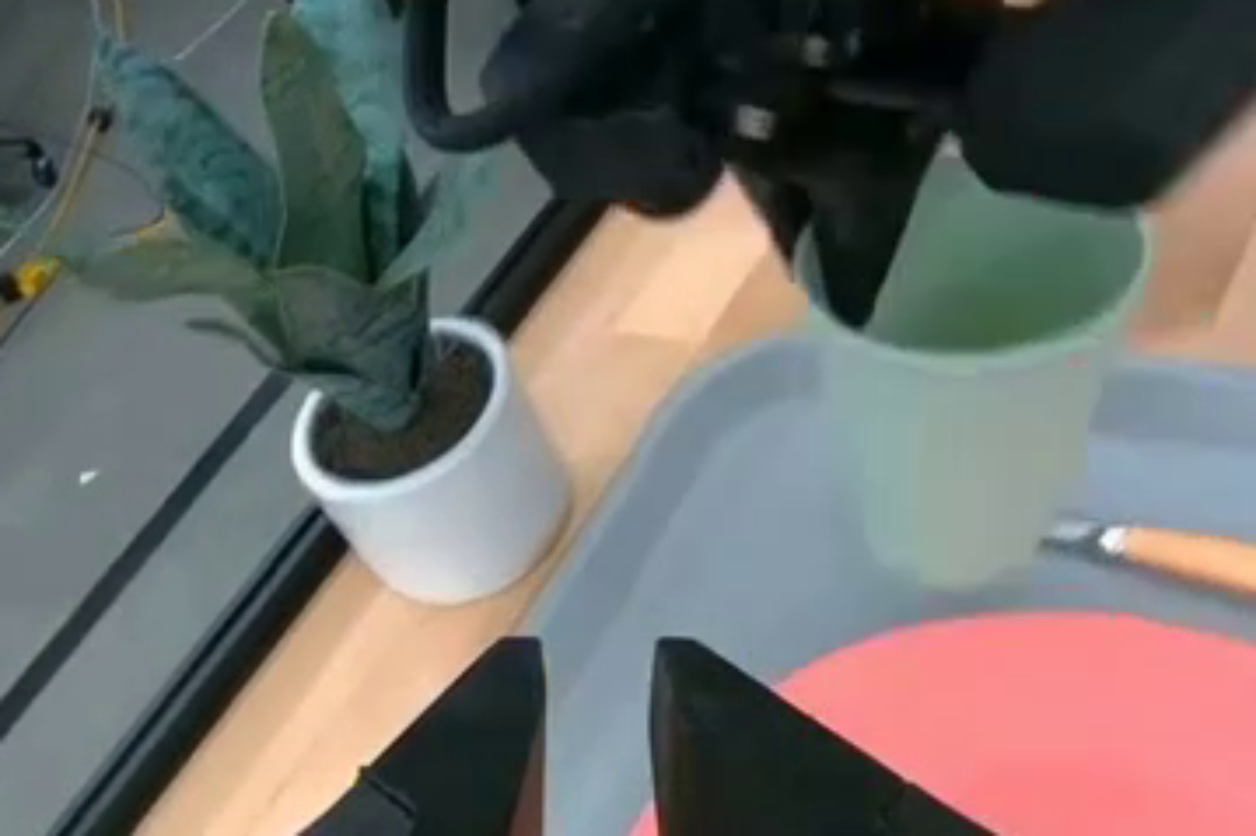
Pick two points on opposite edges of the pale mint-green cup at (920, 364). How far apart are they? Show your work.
Physical size ≈ 6.9 cm
Endpoints: (817, 330), (1089, 420)
Size in pixels = √((1089 − 817)² + (420 − 330)²) = 287 px
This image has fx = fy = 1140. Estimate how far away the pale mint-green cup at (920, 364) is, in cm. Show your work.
Depth = focal length × physical size ÷ size in pixels = 1140 × 6.9 ÷ 287 = 27.4 cm
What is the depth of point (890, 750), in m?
0.350
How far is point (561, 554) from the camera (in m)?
0.458
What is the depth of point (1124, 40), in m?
0.203
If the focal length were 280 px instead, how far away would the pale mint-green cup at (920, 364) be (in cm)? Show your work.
Depth = focal length × physical size ÷ size in pixels = 280 × 6.9 ÷ 287 = 6.7 cm
